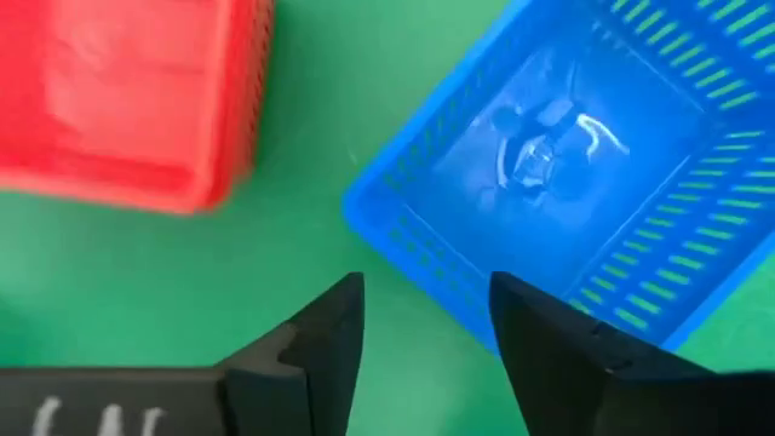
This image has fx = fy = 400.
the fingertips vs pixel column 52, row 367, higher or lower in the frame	Higher
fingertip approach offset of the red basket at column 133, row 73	9.8 centimetres
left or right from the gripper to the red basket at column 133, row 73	Left
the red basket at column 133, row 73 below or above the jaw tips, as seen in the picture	Above
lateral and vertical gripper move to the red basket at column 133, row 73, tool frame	Left 13.0 centimetres / up 5.7 centimetres
